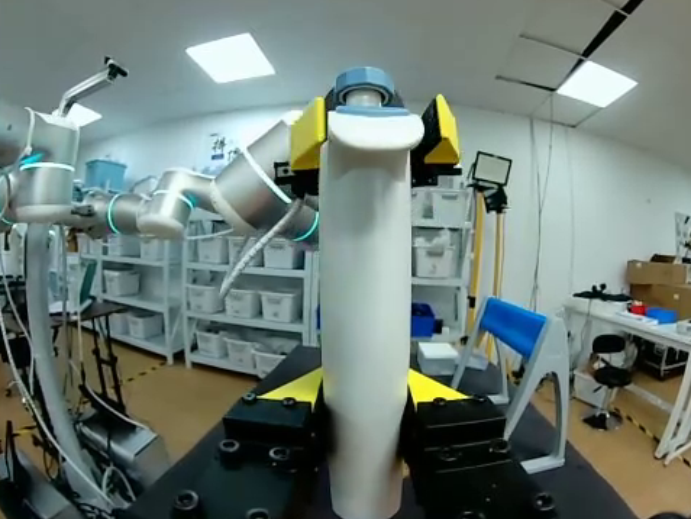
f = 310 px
From where the picture was taken, the surface at (413, 89) is about 2.44 m away.
From the viewpoint, the surface at (535, 144) is farther than the surface at (465, 223) by approximately 0.43 m.
The depth of the surface at (139, 177) is 3.09 m.
In this photo, of the surface at (484, 103) and the surface at (180, 63), the one closer to the camera is the surface at (180, 63).
The distance from the camera to the surface at (310, 342) is 2.25 m.
Measured point to point, the surface at (310, 342) and the surface at (413, 89) are 2.36 m apart.
The surface at (465, 223) and the surface at (535, 144) sit about 1.45 m from each other.
